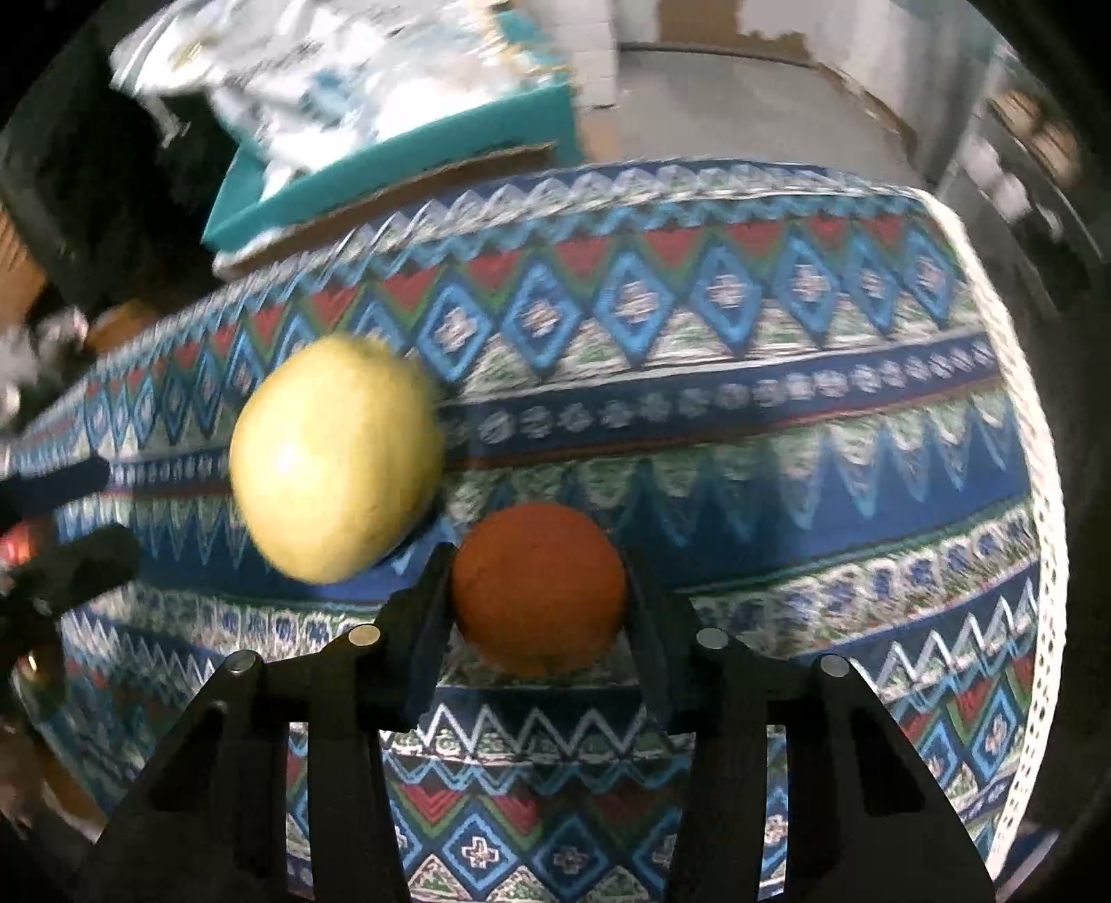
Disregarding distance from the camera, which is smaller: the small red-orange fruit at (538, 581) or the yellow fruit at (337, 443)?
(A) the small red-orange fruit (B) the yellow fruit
A
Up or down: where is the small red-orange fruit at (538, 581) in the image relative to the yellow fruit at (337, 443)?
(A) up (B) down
B
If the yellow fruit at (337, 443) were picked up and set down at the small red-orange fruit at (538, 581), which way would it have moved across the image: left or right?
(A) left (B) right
B
